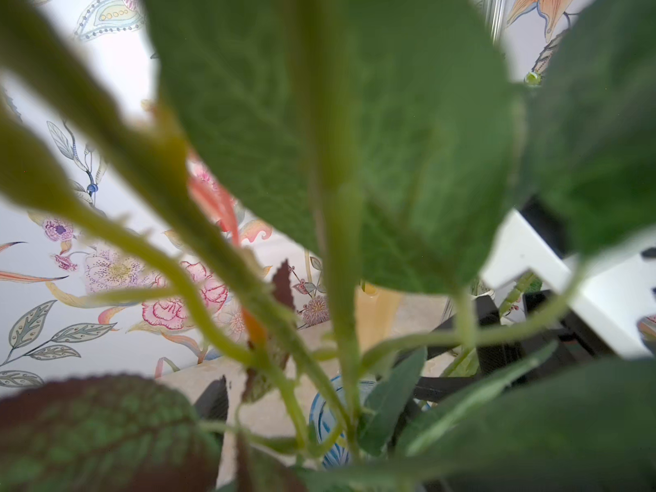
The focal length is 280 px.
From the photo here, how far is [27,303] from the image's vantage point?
0.394 m

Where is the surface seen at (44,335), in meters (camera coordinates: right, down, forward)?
(-0.463, 0.137, 0.415)

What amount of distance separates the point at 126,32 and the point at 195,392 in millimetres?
560

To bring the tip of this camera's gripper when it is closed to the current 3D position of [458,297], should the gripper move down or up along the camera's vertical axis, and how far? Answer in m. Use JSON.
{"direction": "up", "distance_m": 0.038}

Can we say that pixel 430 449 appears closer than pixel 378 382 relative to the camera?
Yes

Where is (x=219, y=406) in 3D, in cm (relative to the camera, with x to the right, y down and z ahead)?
(-3.4, 4.7, 8.6)

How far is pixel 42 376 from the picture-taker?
0.425 m

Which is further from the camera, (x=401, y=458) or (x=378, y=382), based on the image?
(x=378, y=382)

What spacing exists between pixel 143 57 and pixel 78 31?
0.261ft

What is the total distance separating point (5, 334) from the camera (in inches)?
15.37

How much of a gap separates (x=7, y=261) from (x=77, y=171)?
0.160 m

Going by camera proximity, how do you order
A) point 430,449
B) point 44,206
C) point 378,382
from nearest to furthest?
point 44,206
point 430,449
point 378,382

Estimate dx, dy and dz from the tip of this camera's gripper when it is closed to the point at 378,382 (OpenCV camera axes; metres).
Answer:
(0.028, 0.004, 0.020)

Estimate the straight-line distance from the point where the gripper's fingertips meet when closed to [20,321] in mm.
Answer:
565

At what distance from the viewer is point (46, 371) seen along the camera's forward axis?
428 mm

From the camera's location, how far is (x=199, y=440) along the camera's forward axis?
70 millimetres

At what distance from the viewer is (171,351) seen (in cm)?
52.5

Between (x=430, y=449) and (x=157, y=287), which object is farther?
(x=157, y=287)

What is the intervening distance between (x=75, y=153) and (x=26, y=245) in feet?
0.486

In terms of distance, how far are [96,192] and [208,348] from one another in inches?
13.42

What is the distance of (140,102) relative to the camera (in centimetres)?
39.8

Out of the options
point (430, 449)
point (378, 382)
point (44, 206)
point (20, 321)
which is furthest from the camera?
point (20, 321)

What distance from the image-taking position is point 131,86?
0.390m

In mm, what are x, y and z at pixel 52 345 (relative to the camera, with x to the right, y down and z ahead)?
(-459, 156, 424)

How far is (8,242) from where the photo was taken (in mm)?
365

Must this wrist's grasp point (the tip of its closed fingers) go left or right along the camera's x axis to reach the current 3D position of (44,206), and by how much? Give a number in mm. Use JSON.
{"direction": "left", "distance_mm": 47}

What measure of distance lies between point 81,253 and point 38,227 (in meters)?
0.063
